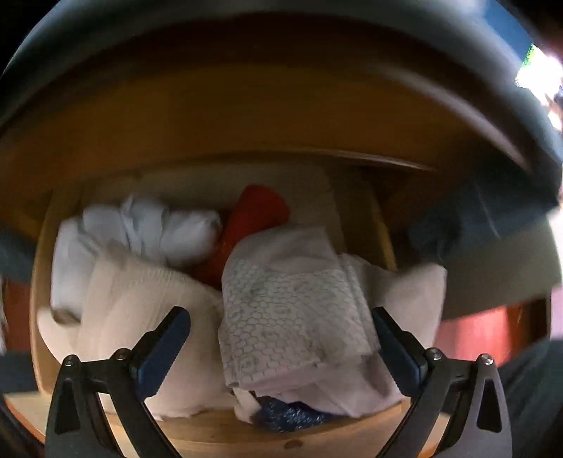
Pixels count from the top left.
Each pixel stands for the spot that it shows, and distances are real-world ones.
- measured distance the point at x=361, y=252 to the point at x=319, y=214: 2.9 inches
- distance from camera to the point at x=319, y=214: 10.9 inches
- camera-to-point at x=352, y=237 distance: 10.6 inches
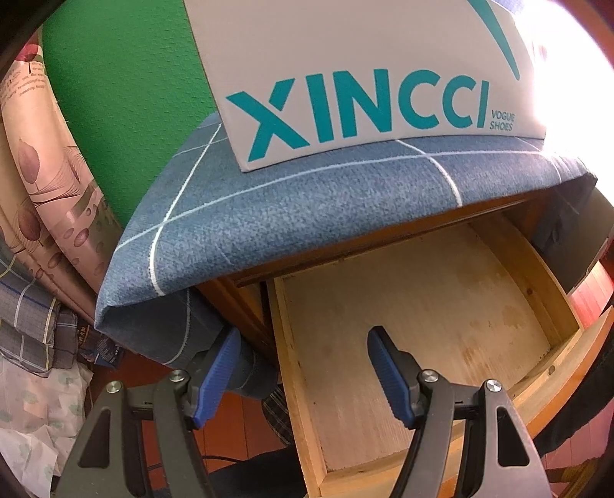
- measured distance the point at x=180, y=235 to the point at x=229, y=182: 1.6 inches
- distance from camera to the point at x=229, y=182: 4.2 inches
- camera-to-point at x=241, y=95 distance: 3.3 inches
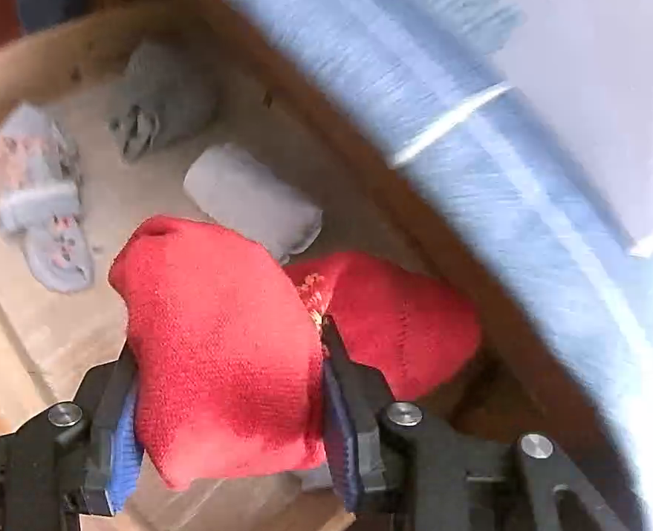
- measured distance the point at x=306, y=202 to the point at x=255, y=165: 1.8 inches
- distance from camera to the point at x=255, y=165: 12.3 inches
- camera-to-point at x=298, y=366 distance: 3.9 inches
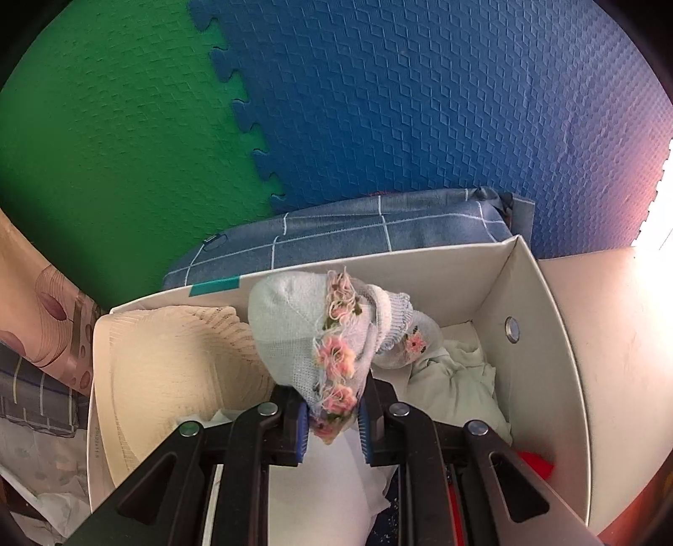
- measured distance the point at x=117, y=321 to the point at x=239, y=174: 9.4 inches
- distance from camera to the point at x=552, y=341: 3.8 inches
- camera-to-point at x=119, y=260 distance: 15.0 inches
